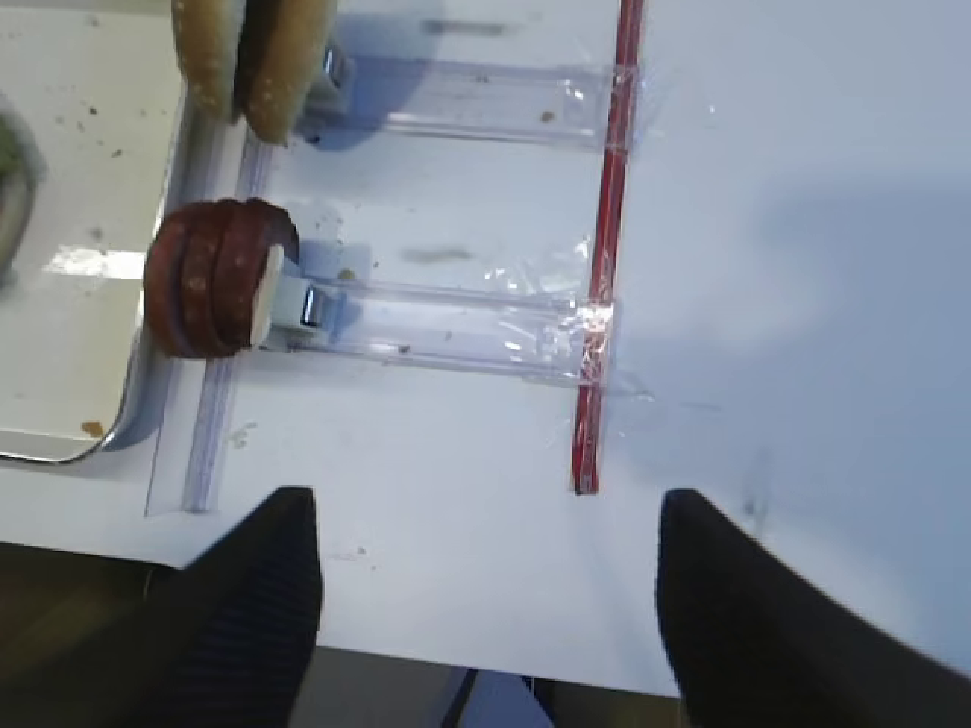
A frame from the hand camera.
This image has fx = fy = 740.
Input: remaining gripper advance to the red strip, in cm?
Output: 18.8
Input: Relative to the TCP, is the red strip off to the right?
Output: yes
